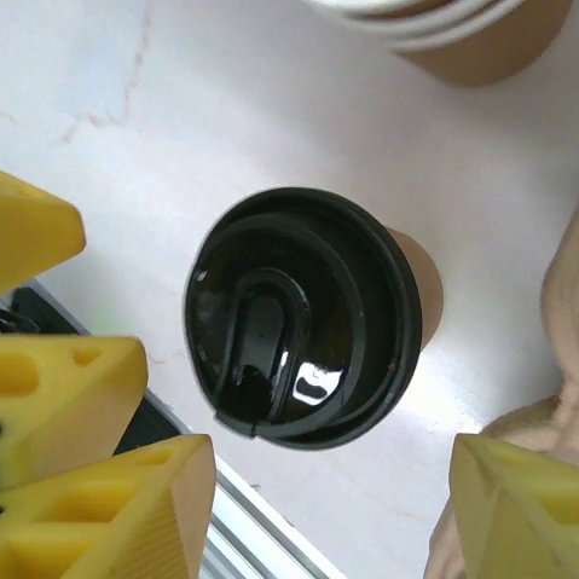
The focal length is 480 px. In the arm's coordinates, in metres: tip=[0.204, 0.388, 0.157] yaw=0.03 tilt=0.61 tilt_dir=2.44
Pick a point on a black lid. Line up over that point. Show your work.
Black lid: at (302, 310)
Where the gripper would land: (419, 387)
Error right in the picture ~ -0.030 m
Error up in the picture ~ 0.023 m
Picture right, in the arm's axes = (cos(yaw), sin(yaw)) = (cos(0.03), sin(0.03)) = (1.000, 0.030)
Picture up, in the arm's axes = (-sin(yaw), cos(yaw)) = (-0.030, 1.000)
Move = error right * picture right + error up * picture up = -0.030 * (1.000, 0.030) + 0.023 * (-0.030, 1.000) = (-0.031, 0.022) m
New position = tip + move = (0.204, 0.388) + (-0.031, 0.022) = (0.173, 0.410) m
Distance to move = sqrt((-0.031)**2 + 0.022**2) = 0.038 m
Lined up before the move (within 0.02 m)? 0.038 >= 0.02, so no
